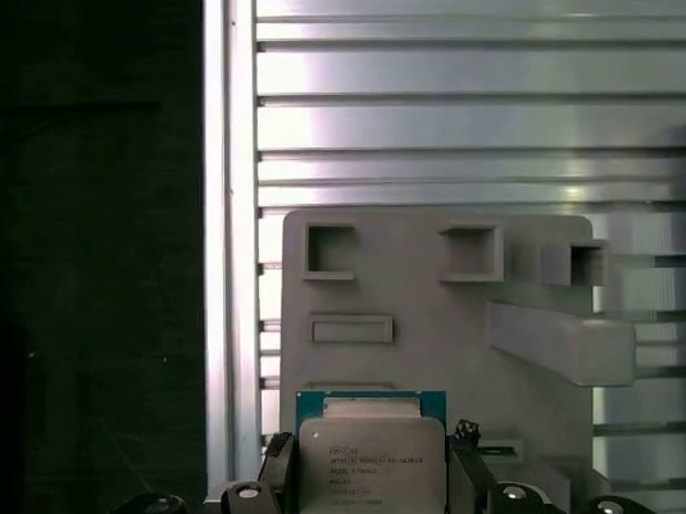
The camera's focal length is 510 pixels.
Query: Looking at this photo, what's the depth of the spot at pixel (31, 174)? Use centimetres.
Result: 119 cm
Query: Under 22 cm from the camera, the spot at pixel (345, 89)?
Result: nope
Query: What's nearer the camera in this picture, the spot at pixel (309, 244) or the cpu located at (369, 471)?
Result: the cpu located at (369, 471)
